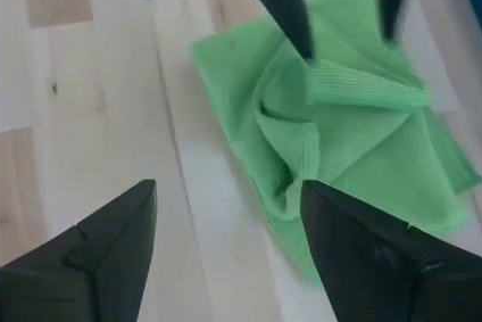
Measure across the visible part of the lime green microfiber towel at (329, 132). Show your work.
Actual size ≈ 13.4 cm
Edge pixels: (247, 173), (425, 86)
Size in the image = √((425 - 247)² + (173 - 86)²) = 198 px
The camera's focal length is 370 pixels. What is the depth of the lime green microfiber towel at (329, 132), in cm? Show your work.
Depth = focal length · actual size / size in the image = 370 · 13.4 / 198 = 25.0 cm
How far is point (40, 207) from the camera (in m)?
0.24
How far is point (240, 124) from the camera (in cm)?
24.8
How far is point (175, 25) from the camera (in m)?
0.28
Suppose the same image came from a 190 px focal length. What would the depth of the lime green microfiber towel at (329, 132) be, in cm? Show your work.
Depth = focal length · actual size / size in the image = 190 · 13.4 / 198 = 12.9 cm
